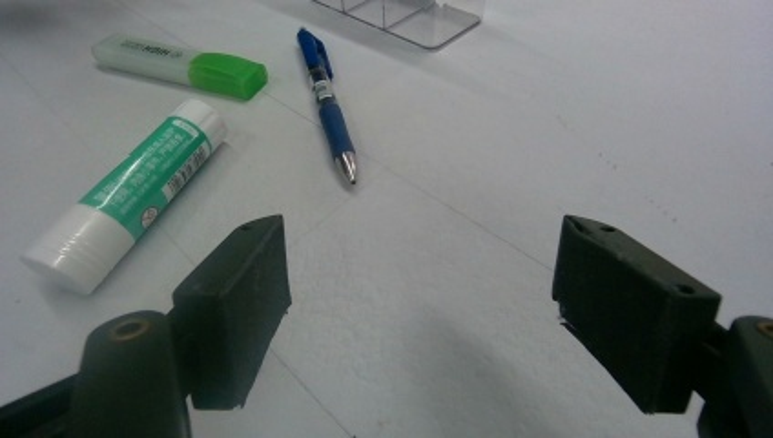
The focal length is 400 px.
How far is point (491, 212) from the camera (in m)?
0.174
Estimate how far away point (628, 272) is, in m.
0.075
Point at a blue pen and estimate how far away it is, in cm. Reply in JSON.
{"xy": [312, 48], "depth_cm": 24.7}
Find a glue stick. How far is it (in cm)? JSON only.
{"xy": [75, 252], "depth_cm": 14.2}
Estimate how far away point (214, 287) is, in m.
0.066
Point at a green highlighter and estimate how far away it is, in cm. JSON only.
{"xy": [221, 73], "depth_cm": 22.5}
